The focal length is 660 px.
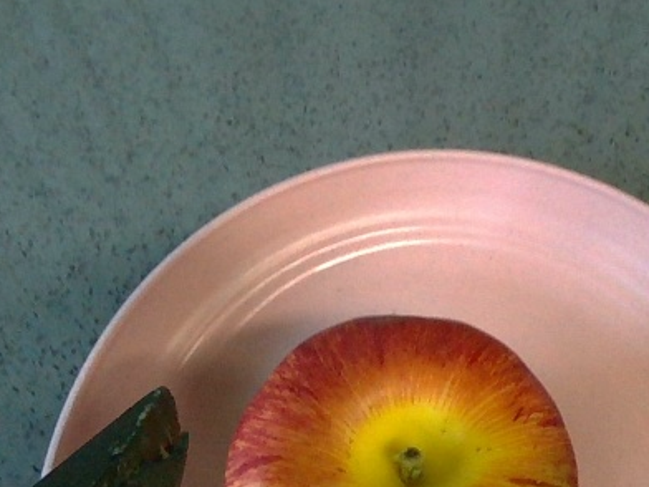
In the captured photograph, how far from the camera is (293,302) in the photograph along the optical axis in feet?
0.686

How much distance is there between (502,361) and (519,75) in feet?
0.603

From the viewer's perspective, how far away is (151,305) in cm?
19.2

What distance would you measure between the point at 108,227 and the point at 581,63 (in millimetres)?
206

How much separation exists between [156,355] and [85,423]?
26 mm

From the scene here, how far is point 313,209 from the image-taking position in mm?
214

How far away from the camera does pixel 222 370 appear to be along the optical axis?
0.643 ft

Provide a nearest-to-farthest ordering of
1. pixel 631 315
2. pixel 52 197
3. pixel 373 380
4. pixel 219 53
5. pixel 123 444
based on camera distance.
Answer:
1. pixel 123 444
2. pixel 373 380
3. pixel 631 315
4. pixel 52 197
5. pixel 219 53

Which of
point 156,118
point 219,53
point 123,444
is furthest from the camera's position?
point 219,53

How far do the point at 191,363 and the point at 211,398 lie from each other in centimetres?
1.2

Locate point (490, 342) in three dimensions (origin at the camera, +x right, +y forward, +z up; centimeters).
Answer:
(3.4, 13.4, -2.0)

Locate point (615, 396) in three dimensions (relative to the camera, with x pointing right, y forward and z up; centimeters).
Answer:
(8.5, 18.6, -4.5)

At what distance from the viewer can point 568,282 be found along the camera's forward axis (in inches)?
8.01

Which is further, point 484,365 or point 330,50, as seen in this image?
point 330,50

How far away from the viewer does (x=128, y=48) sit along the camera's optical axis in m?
0.307

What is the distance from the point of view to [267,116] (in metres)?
0.274

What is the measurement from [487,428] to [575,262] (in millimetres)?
101

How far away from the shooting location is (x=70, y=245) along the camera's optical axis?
242mm

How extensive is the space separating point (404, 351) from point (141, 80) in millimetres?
210

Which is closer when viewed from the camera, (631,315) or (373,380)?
(373,380)

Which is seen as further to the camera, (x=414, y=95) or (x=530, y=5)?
(x=530, y=5)

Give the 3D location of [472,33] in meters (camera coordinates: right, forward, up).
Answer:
(0.067, 0.297, 0.095)

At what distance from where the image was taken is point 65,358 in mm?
216
